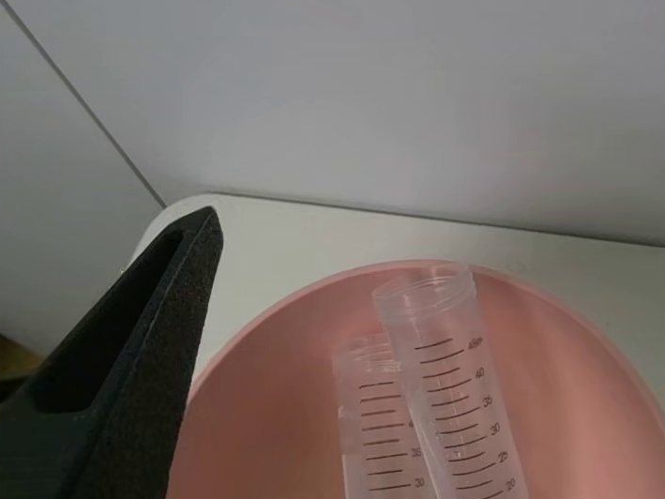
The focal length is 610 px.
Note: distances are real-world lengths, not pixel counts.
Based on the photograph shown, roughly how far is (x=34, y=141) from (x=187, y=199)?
83 mm

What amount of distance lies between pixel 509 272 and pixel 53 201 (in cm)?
28.6

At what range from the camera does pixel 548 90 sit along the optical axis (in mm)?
202

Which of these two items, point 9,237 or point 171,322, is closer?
point 171,322

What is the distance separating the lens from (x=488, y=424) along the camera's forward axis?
20.7cm

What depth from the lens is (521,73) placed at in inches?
7.84

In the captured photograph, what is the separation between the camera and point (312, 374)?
0.721 feet

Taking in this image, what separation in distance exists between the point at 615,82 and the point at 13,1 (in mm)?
223

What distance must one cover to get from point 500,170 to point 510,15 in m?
0.079

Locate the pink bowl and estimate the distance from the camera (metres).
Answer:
[598, 455], 0.177 metres

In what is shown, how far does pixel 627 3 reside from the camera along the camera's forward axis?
165mm

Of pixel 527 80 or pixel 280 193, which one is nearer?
pixel 527 80

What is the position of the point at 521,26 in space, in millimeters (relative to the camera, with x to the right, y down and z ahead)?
(60, -70, 184)

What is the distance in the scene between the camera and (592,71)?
0.620 ft

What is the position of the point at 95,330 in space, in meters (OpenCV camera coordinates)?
(-0.033, 0.012, 0.091)

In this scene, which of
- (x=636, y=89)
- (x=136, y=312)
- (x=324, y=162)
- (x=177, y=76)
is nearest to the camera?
(x=136, y=312)

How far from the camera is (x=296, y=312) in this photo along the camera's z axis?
204 millimetres

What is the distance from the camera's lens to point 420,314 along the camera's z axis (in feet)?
0.693
